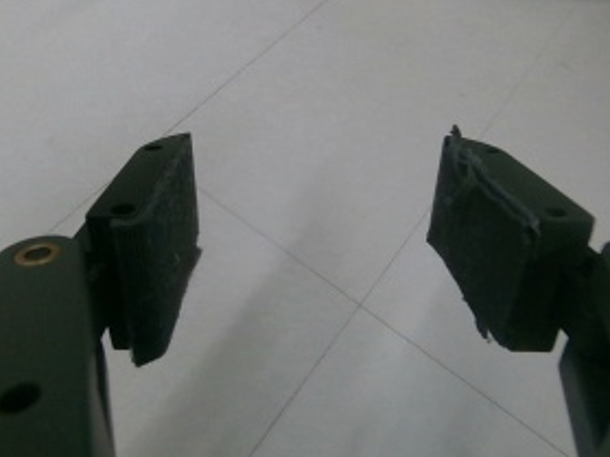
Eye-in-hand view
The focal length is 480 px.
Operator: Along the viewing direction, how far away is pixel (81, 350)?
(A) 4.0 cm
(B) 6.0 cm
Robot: (B) 6.0 cm
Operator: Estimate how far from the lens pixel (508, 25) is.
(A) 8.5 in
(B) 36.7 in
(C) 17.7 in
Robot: (A) 8.5 in
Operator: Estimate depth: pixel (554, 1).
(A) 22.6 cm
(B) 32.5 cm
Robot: (A) 22.6 cm
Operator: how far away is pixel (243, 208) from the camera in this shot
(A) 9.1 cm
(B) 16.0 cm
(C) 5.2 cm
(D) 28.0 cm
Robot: (B) 16.0 cm
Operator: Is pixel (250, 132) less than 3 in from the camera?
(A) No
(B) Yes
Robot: (A) No
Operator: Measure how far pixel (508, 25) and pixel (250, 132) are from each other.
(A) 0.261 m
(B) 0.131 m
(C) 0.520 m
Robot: (B) 0.131 m
